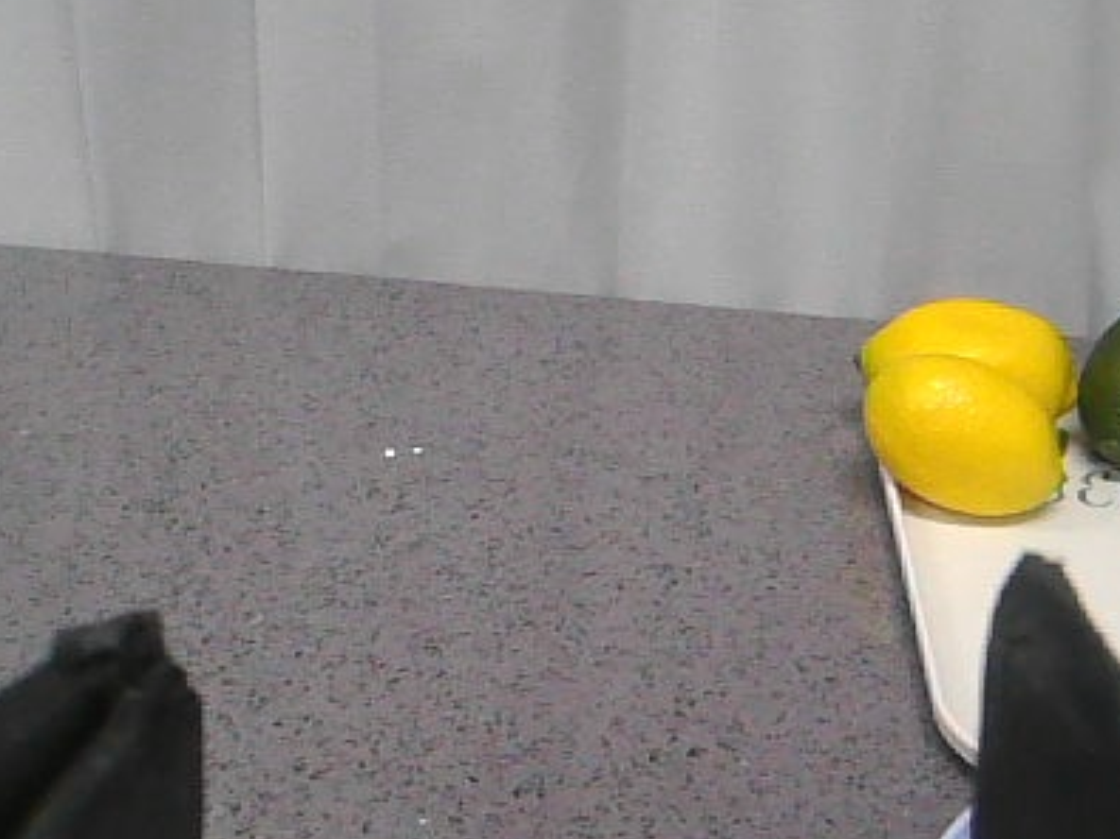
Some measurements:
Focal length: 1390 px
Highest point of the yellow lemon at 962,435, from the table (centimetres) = 5.9
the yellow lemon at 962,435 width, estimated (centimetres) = 7.2
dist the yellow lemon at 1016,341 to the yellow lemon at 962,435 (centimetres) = 6.7
